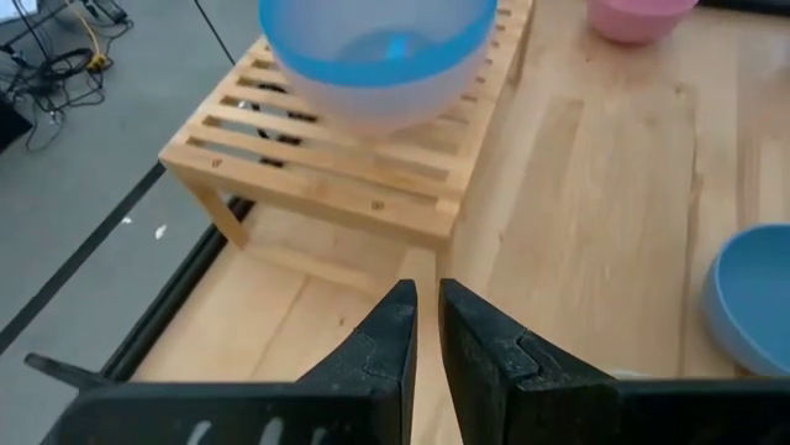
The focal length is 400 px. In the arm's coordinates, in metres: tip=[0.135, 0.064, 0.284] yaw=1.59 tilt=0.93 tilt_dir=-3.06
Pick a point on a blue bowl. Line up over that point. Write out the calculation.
Blue bowl: at (747, 283)
Where the gripper would land: (436, 427)
Gap right in the picture: about 0.307 m
Gap up in the picture: about 0.120 m
Picture right, in the arm's axes = (cos(yaw), sin(yaw)) = (cos(1.59), sin(1.59)) = (-0.019, 1.000)
Picture up, in the arm's axes = (-sin(yaw), cos(yaw)) = (-1.000, -0.019)
Move = gap right * picture right + gap up * picture up = 0.307 * (-0.019, 1.000) + 0.120 * (-1.000, -0.019) = (-0.126, 0.305) m
New position = tip + move = (0.135, 0.064) + (-0.126, 0.305) = (0.009, 0.369) m
Length of the move = sqrt((-0.126)^2 + 0.305^2) = 0.330 m
Lined up before the move (within 0.02 m)? 0.330 >= 0.02, so no
